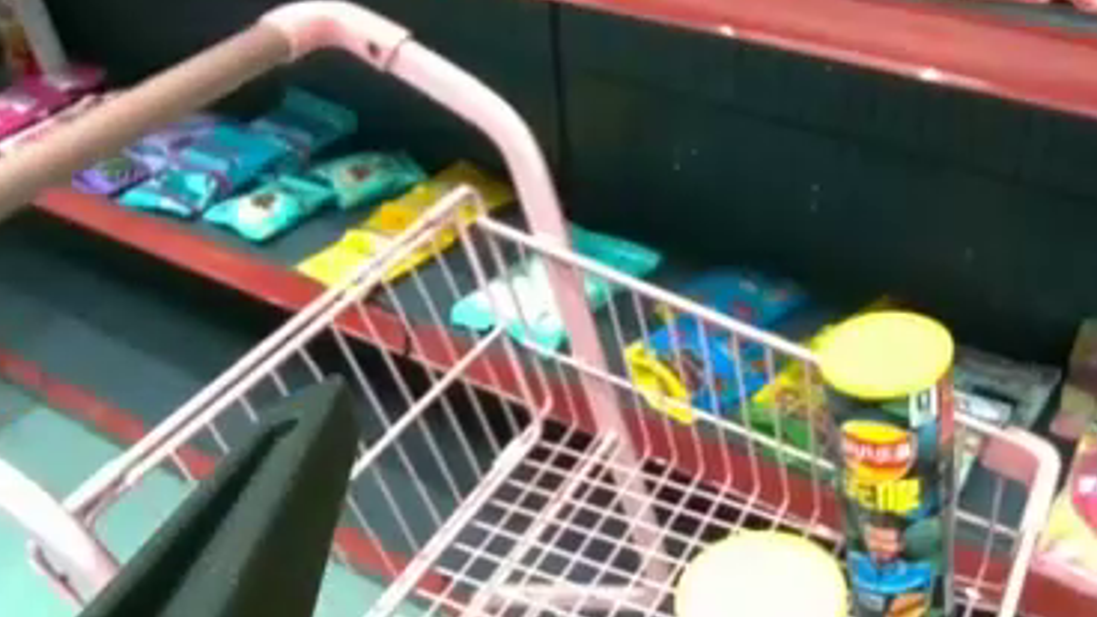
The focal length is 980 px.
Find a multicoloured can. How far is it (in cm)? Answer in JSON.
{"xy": [889, 350], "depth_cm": 51.4}
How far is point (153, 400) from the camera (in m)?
1.80
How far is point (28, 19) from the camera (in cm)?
147.0
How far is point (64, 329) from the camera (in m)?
1.96
